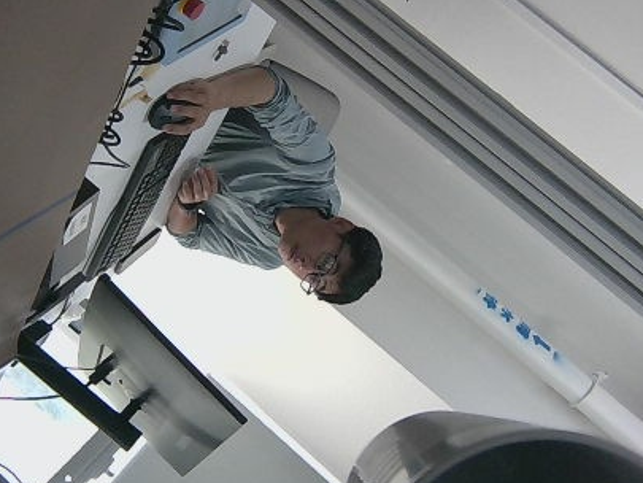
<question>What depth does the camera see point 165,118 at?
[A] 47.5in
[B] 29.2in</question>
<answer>A</answer>
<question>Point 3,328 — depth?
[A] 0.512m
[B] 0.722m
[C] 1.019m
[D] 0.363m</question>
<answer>C</answer>
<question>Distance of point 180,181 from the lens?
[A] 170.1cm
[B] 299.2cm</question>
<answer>A</answer>
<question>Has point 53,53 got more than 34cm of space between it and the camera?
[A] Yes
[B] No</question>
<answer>A</answer>
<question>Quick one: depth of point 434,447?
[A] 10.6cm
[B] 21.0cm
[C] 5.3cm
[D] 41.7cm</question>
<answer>B</answer>
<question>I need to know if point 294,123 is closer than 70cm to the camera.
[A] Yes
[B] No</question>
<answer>B</answer>
